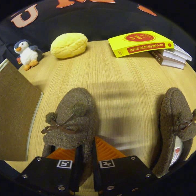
- the brown fleece shoe near (70, 120) → the plush penguin near (27, 54) length: 0.489 m
- the yellow bun-shaped cushion near (69, 44) → the point at (40, 87) length: 0.217 m
- the point at (106, 104) → the wooden table near (122, 90) length: 0.061 m
- the point at (154, 109) → the point at (96, 48) length: 0.386 m
- the point at (90, 122) → the point at (71, 137) length: 0.039 m
- the brown fleece shoe near (70, 120)/the yellow bun-shaped cushion near (69, 44) closer to camera: The brown fleece shoe
- distance from camera to the wooden table near (122, 90): 0.225 m
- sensor-to-plush penguin near (27, 54) distance: 0.309 m
